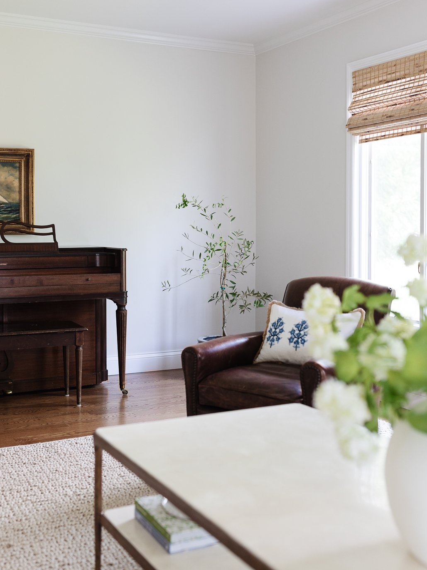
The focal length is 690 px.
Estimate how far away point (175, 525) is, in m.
1.910
